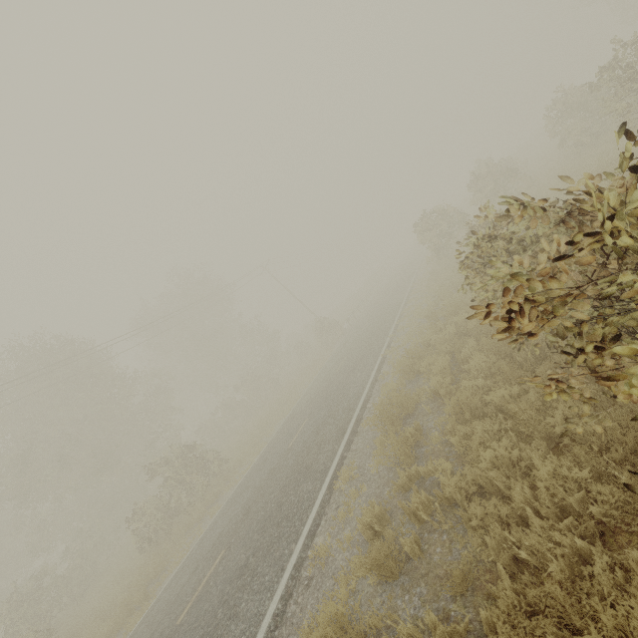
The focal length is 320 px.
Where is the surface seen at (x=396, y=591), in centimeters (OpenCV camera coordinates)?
(105, 372, 436)

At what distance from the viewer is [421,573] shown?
4312 mm

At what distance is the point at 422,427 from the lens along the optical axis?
724 centimetres

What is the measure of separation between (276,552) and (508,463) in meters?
5.35

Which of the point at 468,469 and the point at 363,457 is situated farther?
the point at 363,457

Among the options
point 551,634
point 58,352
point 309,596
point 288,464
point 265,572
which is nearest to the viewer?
point 551,634

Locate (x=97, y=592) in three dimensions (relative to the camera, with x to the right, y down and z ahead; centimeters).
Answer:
(-1181, 1457, 1698)

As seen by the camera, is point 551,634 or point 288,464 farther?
point 288,464

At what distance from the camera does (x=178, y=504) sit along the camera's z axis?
53.6ft

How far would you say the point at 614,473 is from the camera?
3.52 meters

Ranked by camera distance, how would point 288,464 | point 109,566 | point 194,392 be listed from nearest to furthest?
point 288,464 < point 109,566 < point 194,392

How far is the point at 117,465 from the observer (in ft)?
71.2

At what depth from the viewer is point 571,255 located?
244 cm

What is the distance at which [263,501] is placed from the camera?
32.1 feet

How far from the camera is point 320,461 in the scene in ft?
30.6

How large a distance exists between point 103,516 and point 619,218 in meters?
31.2

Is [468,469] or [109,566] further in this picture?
[109,566]

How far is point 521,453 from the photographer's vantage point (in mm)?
4621

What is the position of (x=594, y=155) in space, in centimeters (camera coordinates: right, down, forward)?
(1320, -786, 1528)

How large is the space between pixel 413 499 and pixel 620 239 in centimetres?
443
